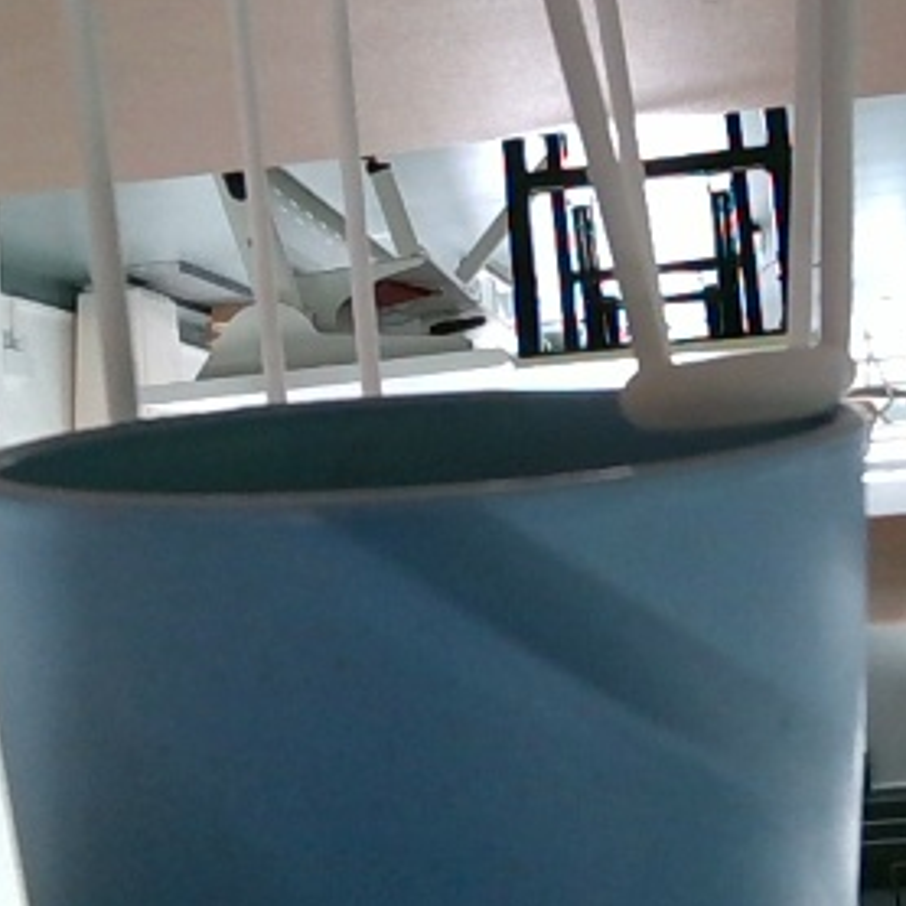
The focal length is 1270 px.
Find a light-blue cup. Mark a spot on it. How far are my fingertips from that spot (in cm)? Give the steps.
Where the fingertips would meet: pixel (491, 896), depth ≈ 16.4 cm
Light-blue cup: pixel (435, 721), depth ≈ 8.2 cm
Forward = object depth − fingertip depth = 8.2 − 16.4 = -8.2 cm
Right of the fingertips ≈ 0.1 cm
Down from the fingertips ≈ -4.2 cm
Total distance = √(forward² + right² + down²) = √((-8.2)² + 0.1² + (-4.2)²) = 9.2 cm
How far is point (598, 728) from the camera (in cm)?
8.5
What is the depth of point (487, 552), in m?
0.081
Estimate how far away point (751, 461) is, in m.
0.089
